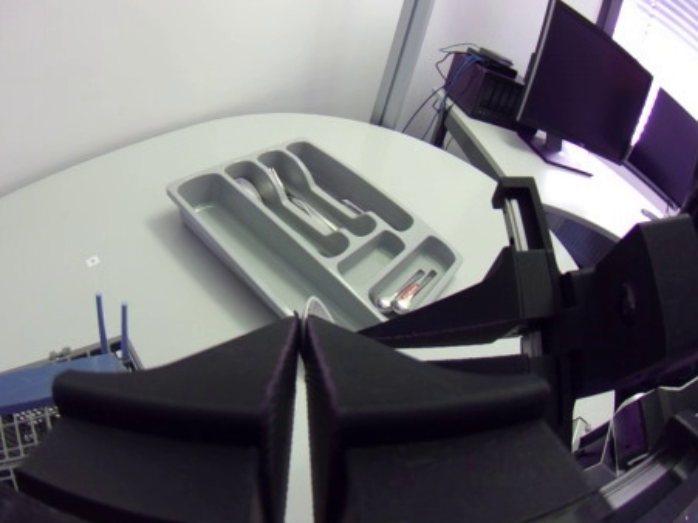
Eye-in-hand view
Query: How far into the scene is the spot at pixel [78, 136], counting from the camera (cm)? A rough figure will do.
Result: 48cm
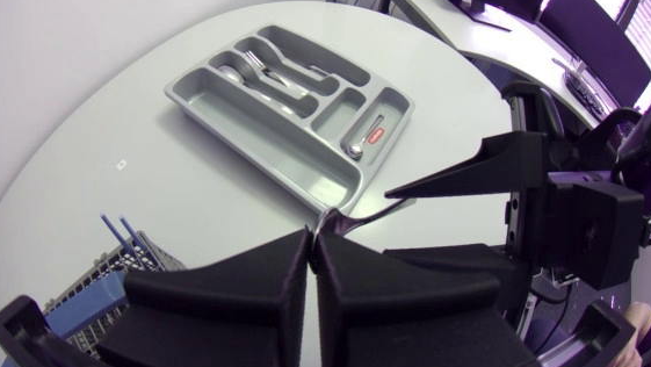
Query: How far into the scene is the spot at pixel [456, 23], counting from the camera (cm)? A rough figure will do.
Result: 79cm
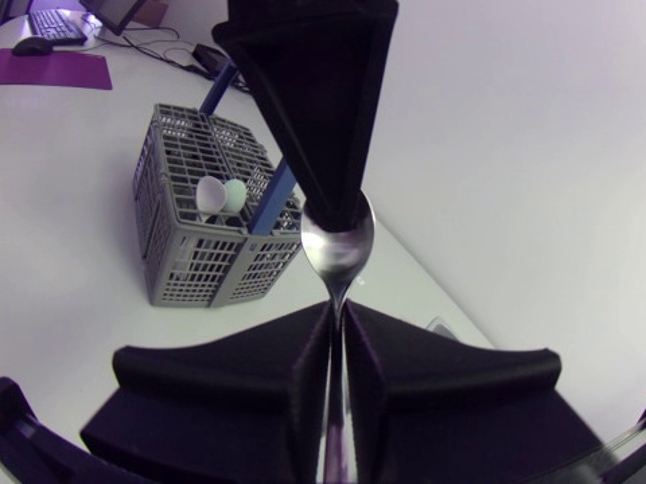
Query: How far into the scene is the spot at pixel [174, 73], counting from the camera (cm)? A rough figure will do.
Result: 75cm
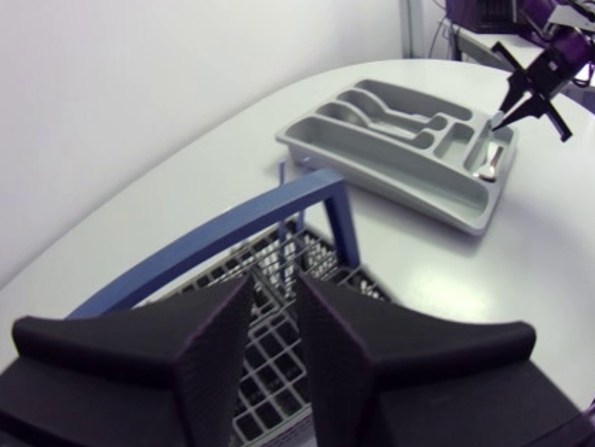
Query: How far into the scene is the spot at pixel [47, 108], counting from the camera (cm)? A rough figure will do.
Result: 42cm
